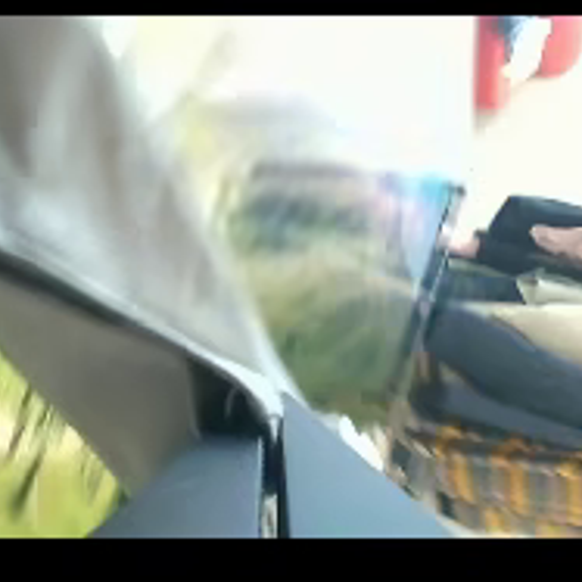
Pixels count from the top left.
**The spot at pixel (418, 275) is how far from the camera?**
about 117 centimetres

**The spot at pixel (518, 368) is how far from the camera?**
about 139 centimetres

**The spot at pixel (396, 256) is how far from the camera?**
about 103 centimetres

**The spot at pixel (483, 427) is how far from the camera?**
about 144 centimetres

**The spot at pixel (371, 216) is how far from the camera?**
about 90 centimetres

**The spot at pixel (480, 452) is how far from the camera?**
about 147 centimetres

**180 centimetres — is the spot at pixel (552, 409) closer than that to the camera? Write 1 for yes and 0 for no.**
1

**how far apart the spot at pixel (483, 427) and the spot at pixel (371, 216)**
about 70 centimetres

